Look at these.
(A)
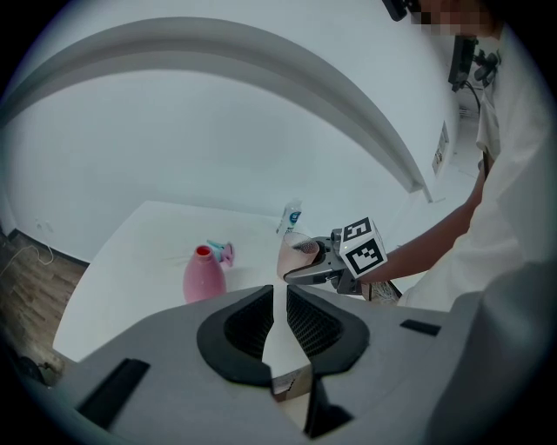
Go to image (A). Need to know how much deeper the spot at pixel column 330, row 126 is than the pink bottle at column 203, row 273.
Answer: Roughly 38.3 cm farther from the camera.
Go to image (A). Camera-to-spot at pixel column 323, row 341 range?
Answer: Somewhere near 6.1 cm.
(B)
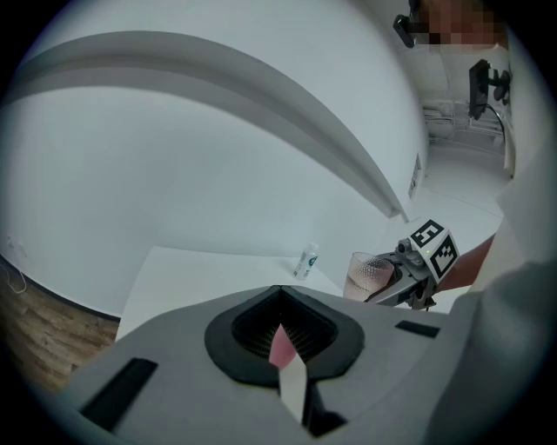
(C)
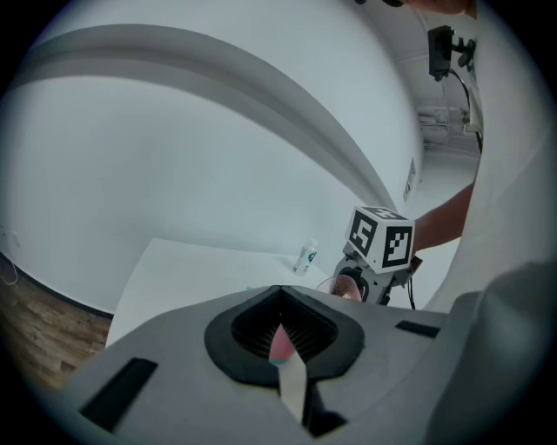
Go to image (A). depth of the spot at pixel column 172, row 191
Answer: I'd estimate 50.2 cm.
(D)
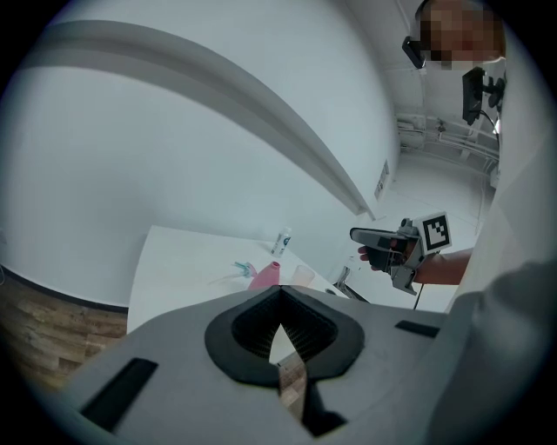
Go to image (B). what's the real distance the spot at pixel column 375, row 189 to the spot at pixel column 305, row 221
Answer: They're about 82.5 cm apart.
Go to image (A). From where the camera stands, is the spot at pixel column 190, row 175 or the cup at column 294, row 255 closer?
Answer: That's the cup at column 294, row 255.
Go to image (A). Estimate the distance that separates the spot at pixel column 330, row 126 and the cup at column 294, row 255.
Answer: Around 68.2 cm, point to point.
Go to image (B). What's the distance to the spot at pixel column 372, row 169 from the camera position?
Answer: Maybe 73.8 cm.
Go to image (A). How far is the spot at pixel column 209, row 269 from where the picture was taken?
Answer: Its depth is about 18.1 cm.
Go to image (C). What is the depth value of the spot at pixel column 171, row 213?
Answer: 43.9 cm, roughly.
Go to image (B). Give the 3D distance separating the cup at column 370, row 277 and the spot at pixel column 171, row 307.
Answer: Somewhere around 43.2 cm.
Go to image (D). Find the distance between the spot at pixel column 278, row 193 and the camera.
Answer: That's 83.6 cm.
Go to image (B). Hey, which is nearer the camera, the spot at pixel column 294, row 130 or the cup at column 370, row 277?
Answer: It looks like the cup at column 370, row 277 is nearer.
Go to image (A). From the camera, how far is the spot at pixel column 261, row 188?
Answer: Roughly 63.4 cm.
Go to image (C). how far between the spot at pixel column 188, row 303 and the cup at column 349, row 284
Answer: Around 35.1 cm, point to point.
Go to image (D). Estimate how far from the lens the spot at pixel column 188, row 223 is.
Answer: 58.1 cm, roughly.
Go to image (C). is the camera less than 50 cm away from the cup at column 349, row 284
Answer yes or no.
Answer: yes
